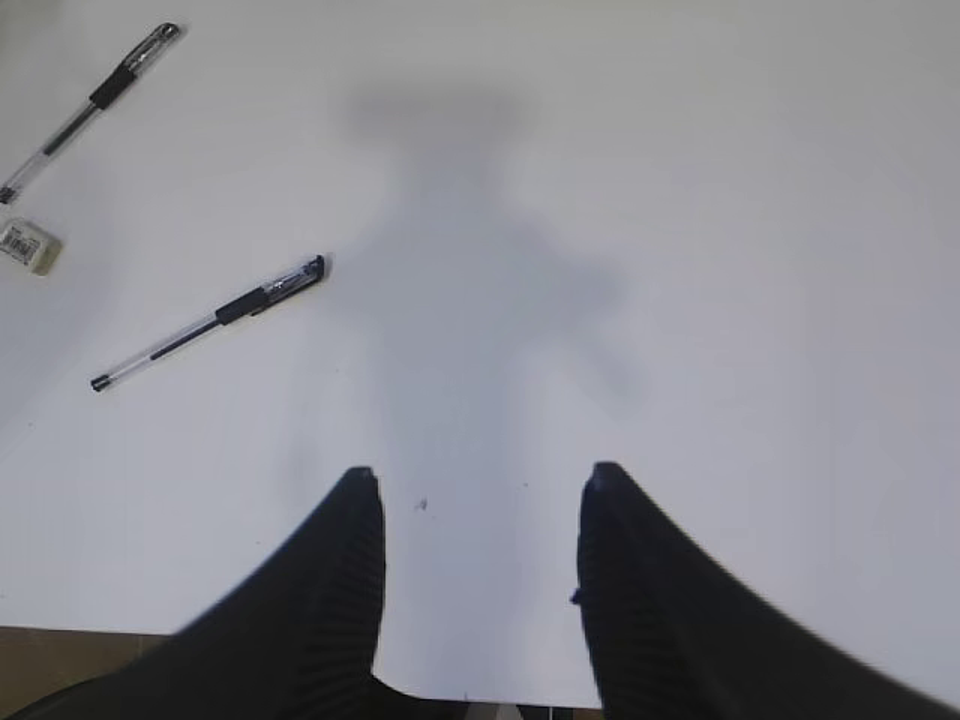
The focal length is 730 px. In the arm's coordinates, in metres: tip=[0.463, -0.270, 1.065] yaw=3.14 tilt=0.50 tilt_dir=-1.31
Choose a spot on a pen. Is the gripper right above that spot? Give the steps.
Pen: at (261, 299)
Spot straight below the gripper: (540, 405)
Error right in the image ≈ -0.157 m
Error up in the image ≈ 0.061 m
Image right, in the arm's axes = (cos(yaw), sin(yaw)) = (cos(3.14), sin(3.14)) = (-1.000, 0.002)
Image up, in the arm's axes = (-sin(yaw), cos(yaw)) = (-0.002, -1.000)
Move = error right × image right + error up × image up = -0.157 × (-1.000, 0.002) + 0.061 × (-0.002, -1.000) = (0.157, -0.061) m
Goal = tip + move = (0.463, -0.270) + (0.157, -0.061) = (0.620, -0.331) m
Length of the move = √(0.157² + (-0.061)²) = 0.168 m
Lined up (within 0.02 m)? 0.168 ≥ 0.02, so no
